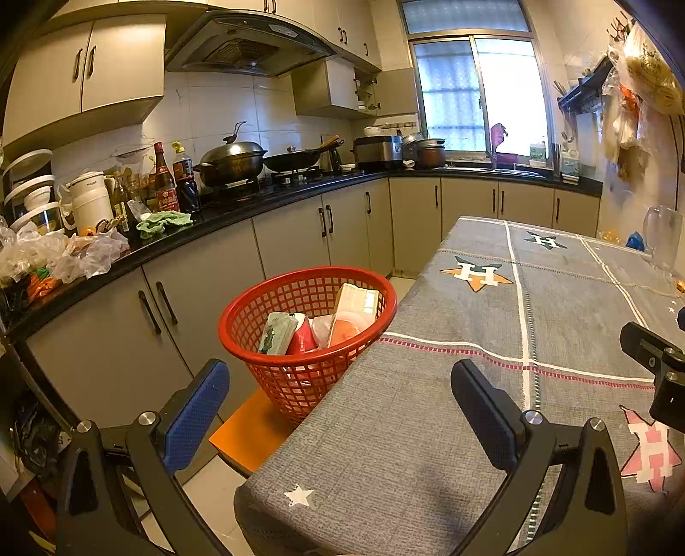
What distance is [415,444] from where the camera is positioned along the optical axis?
0.14 meters

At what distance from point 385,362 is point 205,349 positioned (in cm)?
68.7

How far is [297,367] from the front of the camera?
0.724ft

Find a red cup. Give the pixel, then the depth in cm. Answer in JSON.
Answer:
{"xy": [302, 335], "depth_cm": 32.6}

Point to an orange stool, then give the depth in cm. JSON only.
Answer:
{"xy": [252, 432], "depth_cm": 32.7}

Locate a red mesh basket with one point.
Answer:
(260, 312)

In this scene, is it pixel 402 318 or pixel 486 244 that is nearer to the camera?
pixel 402 318

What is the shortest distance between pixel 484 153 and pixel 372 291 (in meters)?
2.06

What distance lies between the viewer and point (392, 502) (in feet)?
0.34

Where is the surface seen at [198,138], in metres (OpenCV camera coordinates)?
(-0.701, -0.720, 1.014)

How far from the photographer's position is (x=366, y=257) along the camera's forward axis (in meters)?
1.51

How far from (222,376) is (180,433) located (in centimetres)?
3.7

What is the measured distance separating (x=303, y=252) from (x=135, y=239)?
0.64 meters

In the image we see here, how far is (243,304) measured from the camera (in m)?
0.33

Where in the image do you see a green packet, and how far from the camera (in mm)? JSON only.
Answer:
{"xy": [278, 332], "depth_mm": 298}

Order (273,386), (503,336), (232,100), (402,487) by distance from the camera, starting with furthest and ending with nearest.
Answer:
1. (232,100)
2. (273,386)
3. (503,336)
4. (402,487)

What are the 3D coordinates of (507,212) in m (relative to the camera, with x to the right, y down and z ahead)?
(0.998, -0.430, 1.297)

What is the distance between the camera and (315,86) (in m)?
1.35

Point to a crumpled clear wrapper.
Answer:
(321, 327)

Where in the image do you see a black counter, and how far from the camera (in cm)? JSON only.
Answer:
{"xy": [239, 209], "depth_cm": 74.2}

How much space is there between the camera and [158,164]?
636 millimetres

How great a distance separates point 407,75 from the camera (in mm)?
1611

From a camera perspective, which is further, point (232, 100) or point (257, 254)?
point (232, 100)
